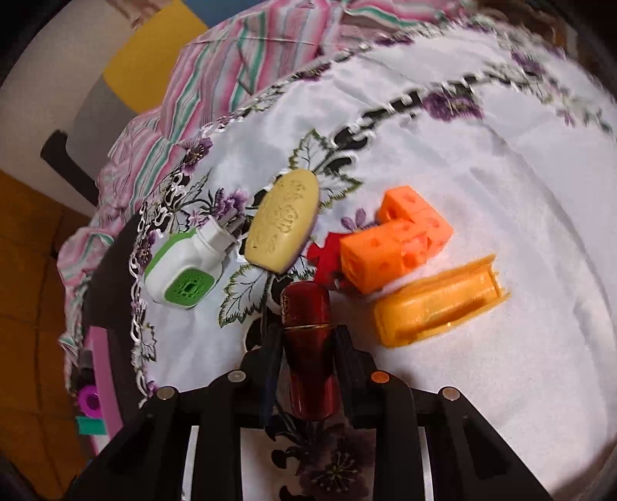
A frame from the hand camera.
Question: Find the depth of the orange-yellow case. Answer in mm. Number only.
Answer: 108

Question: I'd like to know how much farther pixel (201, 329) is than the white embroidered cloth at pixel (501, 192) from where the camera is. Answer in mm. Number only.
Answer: 67

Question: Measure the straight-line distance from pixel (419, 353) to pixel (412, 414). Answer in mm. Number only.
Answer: 56

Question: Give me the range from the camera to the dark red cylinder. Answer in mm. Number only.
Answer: 112

